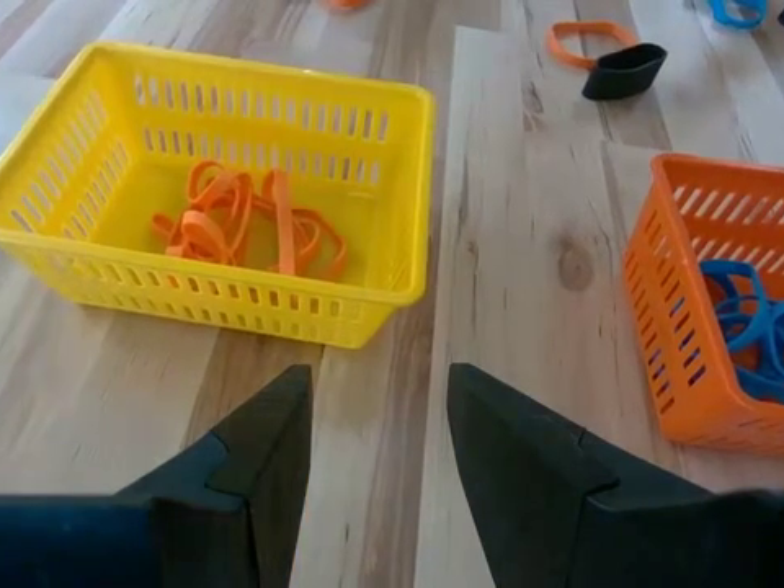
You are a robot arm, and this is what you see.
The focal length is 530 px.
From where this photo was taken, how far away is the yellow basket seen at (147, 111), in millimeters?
The z-distance from the camera to the yellow basket seen at (147, 111) is 245 millimeters.
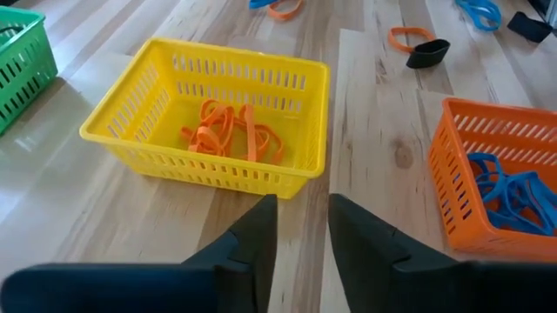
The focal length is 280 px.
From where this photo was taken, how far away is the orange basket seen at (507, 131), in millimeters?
The z-distance from the camera to the orange basket seen at (507, 131) is 231 millimeters.
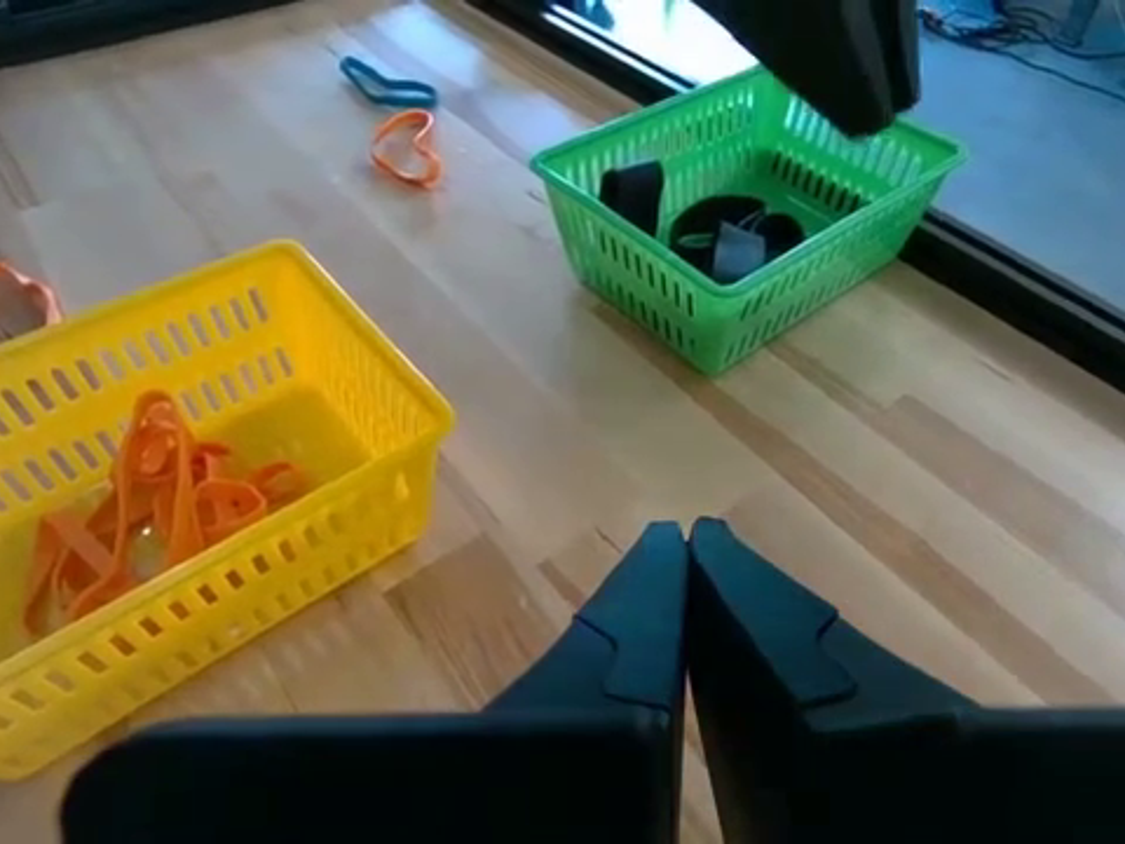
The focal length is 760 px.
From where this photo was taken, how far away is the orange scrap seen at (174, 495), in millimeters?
The z-distance from the camera to the orange scrap seen at (174, 495) is 230 millimeters.
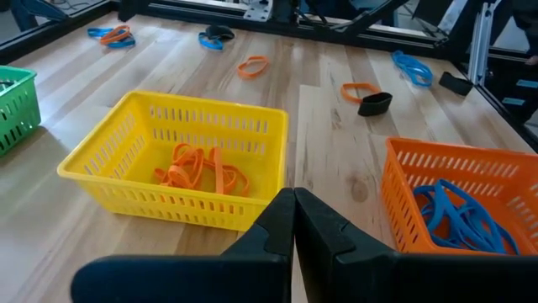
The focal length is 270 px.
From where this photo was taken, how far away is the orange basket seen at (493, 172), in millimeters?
The z-distance from the camera to the orange basket seen at (493, 172) is 258 millimeters.
